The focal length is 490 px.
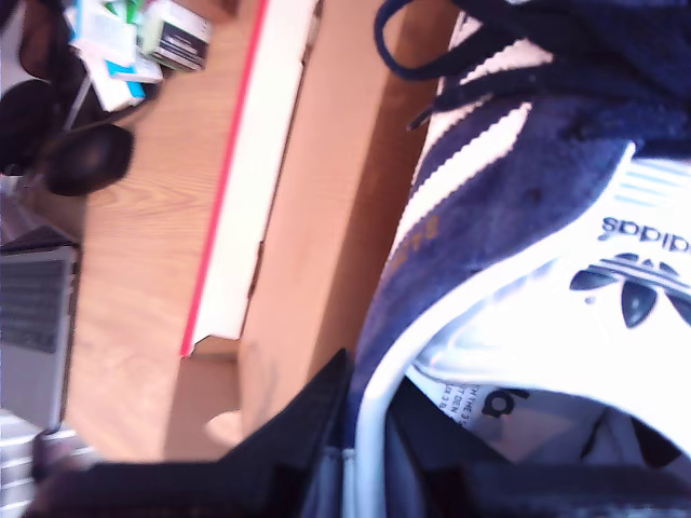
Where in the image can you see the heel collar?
[517,217]

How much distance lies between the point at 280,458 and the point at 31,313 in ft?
2.313

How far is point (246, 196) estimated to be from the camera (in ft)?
1.224

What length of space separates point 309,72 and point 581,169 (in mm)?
286

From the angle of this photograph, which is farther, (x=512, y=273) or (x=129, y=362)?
(x=129, y=362)

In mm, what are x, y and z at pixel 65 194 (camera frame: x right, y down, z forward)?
(-348, -78, 599)

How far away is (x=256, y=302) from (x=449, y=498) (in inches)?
12.04

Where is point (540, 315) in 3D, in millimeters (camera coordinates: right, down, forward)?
(36, 11, 96)

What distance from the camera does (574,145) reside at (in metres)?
0.096

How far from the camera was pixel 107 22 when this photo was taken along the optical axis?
46.5 centimetres

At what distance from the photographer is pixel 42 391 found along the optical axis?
60.5 centimetres

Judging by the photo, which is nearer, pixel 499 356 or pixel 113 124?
pixel 499 356

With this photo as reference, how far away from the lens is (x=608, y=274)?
9.6cm

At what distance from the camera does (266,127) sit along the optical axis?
0.370m

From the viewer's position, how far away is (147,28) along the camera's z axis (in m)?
0.470

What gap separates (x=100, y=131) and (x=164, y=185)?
0.113 metres

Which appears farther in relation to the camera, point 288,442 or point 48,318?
point 48,318

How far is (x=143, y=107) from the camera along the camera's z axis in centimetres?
56.6
